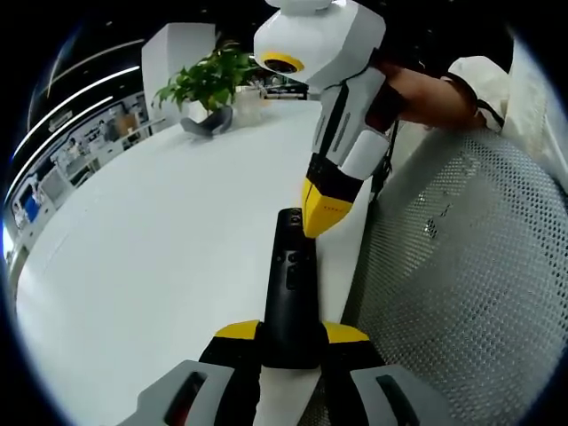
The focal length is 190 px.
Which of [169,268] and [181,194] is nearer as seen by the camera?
[169,268]

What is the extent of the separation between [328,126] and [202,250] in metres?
0.17

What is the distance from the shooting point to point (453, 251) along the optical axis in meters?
0.10

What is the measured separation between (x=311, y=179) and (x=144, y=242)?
0.708 feet

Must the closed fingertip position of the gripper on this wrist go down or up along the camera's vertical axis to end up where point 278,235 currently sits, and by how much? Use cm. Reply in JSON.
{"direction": "up", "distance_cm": 4.3}

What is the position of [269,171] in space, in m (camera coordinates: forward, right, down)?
(0.295, -0.040, -0.092)

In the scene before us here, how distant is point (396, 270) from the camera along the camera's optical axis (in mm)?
143

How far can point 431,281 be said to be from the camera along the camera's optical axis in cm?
10.7

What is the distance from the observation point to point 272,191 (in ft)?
0.82

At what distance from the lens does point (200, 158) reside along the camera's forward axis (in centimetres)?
36.1

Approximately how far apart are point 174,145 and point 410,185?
2.123ft

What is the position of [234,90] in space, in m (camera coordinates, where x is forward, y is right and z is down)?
(0.456, -0.188, -0.439)

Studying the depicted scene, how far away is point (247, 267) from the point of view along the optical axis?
164 mm

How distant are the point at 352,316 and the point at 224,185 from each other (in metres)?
0.24

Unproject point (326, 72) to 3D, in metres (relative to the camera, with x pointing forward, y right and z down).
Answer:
(0.094, 0.022, -0.107)

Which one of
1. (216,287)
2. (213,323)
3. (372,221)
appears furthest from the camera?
(372,221)

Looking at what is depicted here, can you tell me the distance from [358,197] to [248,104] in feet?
1.66

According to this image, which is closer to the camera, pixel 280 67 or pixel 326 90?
pixel 280 67

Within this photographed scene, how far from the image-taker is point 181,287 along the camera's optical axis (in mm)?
145

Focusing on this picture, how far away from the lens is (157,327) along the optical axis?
113 mm

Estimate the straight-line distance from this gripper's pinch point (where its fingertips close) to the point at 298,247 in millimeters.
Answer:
52

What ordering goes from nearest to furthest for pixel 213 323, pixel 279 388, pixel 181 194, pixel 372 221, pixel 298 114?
pixel 279 388 → pixel 213 323 → pixel 372 221 → pixel 181 194 → pixel 298 114

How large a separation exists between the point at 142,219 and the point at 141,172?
0.813ft

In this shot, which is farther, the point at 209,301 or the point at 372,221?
the point at 372,221

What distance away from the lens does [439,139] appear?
0.13 meters

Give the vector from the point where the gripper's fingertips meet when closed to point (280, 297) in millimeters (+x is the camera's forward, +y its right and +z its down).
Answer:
(0, -7, -2)

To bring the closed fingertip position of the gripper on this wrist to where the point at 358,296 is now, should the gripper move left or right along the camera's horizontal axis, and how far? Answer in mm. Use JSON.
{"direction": "right", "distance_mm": 59}
